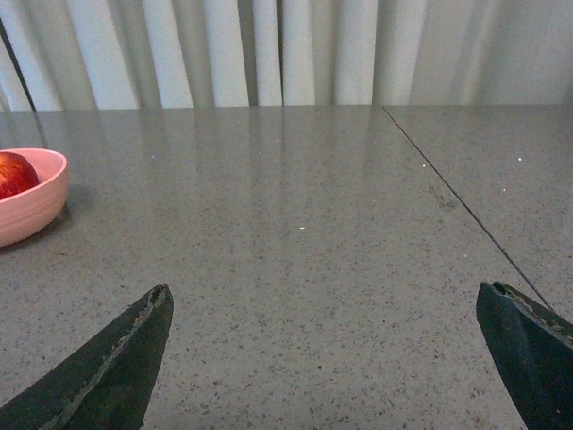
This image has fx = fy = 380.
is the apple @ column 8, row 175 on the gripper's right side
Write 1 for yes and 0 for no. 0
Where does the bowl @ column 10, row 219 sit laterally compared with the fingertips (inches)? A rough figure will do. Tell me briefly. Around 9 in to the left.
What's the approach-axis offset to the apple @ column 8, row 175 from the fingertips (inches)? A rough figure will do. Tell me briefly. The apple @ column 8, row 175: 9 in.
What's the along-axis gap between the gripper tips and the bowl @ column 10, row 219 (inches)? A rough figure will do. Tell me briefly. That'd be 7 in.
